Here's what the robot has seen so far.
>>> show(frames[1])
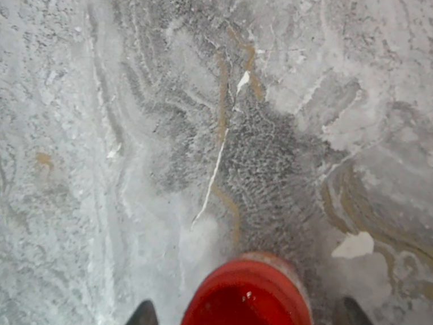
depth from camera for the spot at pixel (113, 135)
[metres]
0.146
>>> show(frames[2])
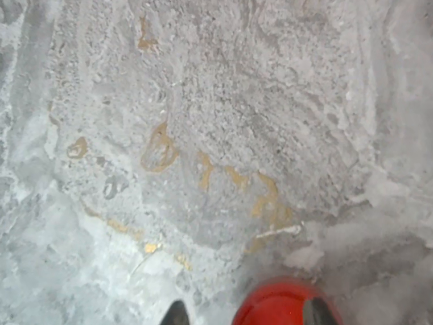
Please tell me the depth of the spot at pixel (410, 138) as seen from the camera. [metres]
0.116
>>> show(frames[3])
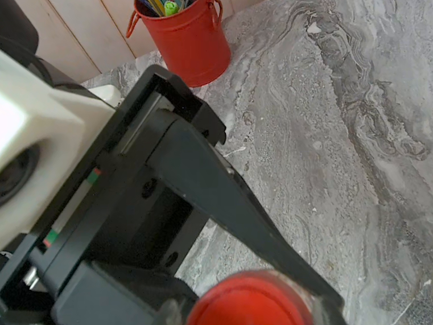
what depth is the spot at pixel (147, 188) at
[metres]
0.152
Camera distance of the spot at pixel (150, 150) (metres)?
0.145
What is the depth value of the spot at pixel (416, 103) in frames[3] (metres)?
0.403
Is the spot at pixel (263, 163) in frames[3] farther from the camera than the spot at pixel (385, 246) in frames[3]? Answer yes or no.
Yes
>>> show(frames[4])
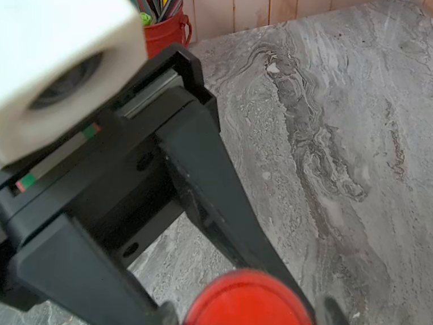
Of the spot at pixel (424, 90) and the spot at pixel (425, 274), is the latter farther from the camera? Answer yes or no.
No
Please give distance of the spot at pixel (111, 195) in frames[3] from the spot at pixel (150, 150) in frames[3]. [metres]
0.020
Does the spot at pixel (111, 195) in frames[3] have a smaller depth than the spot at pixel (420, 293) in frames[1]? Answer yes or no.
No
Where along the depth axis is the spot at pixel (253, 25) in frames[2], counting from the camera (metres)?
0.136
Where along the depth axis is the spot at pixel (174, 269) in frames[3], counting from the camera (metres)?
0.171
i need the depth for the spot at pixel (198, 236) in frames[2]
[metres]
0.135
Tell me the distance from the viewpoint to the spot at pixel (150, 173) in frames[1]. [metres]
0.141
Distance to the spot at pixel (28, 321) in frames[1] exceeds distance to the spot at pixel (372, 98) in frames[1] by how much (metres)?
0.027
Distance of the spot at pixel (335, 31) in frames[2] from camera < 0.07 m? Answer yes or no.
No
